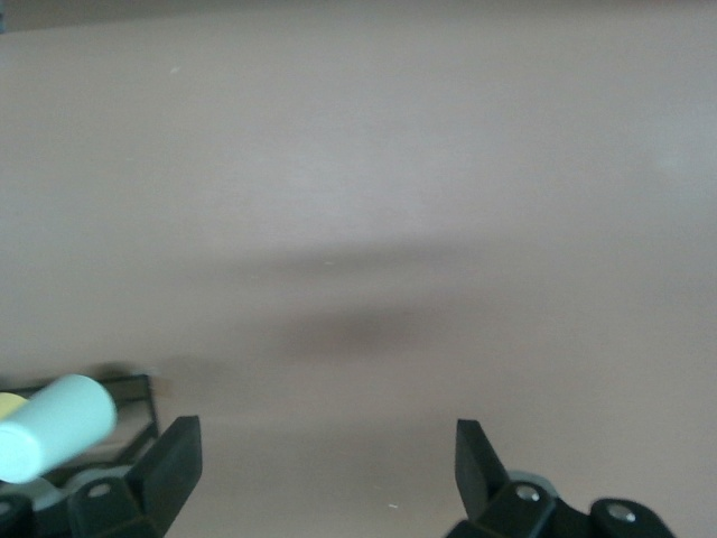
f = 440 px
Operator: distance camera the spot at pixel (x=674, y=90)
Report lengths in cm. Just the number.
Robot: 49.5
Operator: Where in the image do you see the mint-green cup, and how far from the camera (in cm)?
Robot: (x=56, y=425), 38.7 centimetres
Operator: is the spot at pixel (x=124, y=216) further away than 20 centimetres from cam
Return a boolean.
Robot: true
